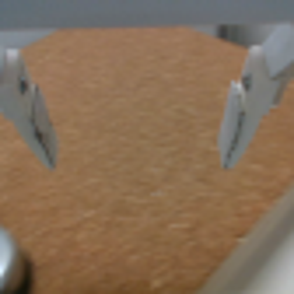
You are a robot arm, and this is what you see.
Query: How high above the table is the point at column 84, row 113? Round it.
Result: 0 centimetres
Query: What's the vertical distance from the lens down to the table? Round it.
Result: 26 centimetres
